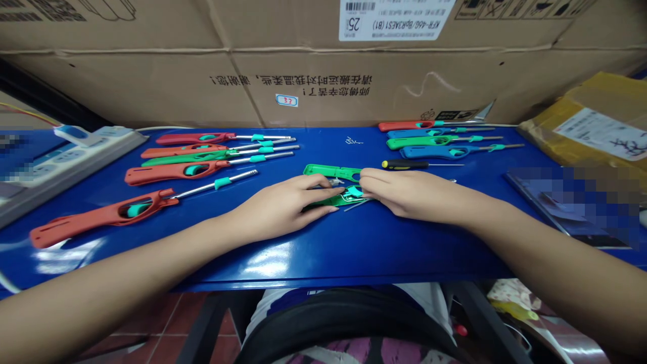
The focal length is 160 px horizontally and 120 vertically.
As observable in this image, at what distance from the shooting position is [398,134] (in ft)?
1.157

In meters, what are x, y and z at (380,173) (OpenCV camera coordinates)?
(0.062, -0.014, 0.197)

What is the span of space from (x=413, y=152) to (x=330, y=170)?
164mm

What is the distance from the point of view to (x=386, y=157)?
331 millimetres

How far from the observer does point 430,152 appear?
31.1cm

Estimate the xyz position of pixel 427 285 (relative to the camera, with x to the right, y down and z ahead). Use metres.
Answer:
(0.205, 0.287, 0.340)

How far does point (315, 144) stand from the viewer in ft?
1.148

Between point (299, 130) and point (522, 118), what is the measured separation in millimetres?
542

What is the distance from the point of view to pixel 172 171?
271 millimetres

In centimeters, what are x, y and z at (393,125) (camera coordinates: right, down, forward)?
(15.1, -17.5, 37.8)

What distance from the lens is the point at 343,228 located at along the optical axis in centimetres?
24.4

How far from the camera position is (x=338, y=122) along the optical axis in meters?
0.387

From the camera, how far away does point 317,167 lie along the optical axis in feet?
0.978

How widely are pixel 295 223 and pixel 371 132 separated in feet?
1.071

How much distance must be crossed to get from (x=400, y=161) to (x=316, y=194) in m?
0.183

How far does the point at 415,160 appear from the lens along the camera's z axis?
295 mm
